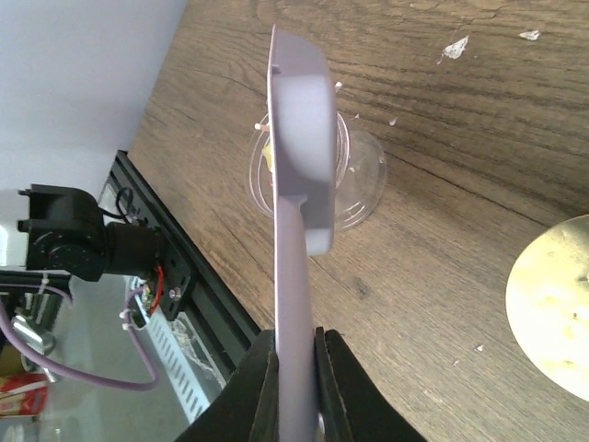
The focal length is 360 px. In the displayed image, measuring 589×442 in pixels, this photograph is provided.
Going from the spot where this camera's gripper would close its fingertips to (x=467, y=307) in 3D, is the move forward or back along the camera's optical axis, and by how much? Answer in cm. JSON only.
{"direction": "forward", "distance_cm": 10.4}

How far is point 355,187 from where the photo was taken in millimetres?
259

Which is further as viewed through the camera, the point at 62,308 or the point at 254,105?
the point at 62,308

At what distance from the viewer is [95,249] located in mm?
375

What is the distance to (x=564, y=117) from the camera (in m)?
0.183

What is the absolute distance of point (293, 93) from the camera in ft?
0.387

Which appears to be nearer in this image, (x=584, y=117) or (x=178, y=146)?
(x=584, y=117)

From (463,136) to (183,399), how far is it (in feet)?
1.163

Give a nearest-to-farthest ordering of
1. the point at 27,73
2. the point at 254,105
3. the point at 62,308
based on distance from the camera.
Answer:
the point at 254,105, the point at 27,73, the point at 62,308

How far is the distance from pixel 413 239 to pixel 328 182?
0.392 ft

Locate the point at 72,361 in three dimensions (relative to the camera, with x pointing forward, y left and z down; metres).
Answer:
(0.631, 0.392, 0.249)

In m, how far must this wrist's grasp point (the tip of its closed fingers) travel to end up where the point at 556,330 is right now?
0.137

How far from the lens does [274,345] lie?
0.083 meters

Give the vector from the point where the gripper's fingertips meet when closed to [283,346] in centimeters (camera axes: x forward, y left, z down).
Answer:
(-1.7, 0.3, -0.7)

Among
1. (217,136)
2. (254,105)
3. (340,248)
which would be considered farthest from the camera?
(217,136)

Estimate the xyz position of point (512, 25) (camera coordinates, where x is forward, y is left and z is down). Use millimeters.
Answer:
(211, -130, -116)

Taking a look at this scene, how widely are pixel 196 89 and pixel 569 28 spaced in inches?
16.33

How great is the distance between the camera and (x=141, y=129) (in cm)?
60.6

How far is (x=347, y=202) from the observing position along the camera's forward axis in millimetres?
267

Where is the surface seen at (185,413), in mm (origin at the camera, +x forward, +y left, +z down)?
(363, 109, 197)

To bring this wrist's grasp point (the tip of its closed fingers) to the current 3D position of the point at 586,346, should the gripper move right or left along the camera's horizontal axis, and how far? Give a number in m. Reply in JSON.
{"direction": "right", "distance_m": 0.126}

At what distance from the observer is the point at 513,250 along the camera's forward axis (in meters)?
0.189

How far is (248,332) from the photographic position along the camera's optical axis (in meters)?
0.324

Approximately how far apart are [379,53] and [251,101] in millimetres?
157

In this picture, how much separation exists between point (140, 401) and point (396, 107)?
1.419 feet

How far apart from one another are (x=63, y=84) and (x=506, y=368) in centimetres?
69.1

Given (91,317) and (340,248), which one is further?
(91,317)
